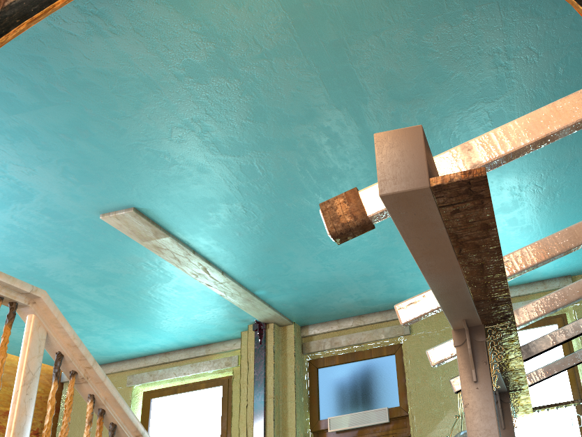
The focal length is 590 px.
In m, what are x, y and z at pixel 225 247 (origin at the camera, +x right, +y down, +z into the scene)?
(-0.69, 0.33, 7.04)

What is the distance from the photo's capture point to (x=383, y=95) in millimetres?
4740

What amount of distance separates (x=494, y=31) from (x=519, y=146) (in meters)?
2.14

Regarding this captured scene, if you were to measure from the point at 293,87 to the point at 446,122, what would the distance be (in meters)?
1.33

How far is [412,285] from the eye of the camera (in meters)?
8.26

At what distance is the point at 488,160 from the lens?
7.63 feet

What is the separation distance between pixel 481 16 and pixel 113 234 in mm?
4342

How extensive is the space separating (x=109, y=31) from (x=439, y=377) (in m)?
6.29

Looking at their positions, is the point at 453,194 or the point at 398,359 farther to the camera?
the point at 398,359

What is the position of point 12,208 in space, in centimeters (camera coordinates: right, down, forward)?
(-242, -8, 624)

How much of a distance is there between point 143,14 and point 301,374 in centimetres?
634

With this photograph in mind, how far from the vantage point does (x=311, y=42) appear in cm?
428

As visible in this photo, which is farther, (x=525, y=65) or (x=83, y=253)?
(x=83, y=253)

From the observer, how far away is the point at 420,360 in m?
8.59

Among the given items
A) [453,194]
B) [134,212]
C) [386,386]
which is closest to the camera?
[453,194]

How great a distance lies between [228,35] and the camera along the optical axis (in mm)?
4262

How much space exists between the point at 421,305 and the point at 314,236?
339 centimetres

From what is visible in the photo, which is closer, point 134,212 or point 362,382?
point 134,212

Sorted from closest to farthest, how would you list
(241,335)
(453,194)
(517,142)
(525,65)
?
(453,194) → (517,142) → (525,65) → (241,335)

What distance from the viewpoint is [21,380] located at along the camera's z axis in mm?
4283

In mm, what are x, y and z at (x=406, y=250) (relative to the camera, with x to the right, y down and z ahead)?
(1404, 385, 7230)

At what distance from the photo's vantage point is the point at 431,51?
429cm

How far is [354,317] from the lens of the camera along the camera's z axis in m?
9.25
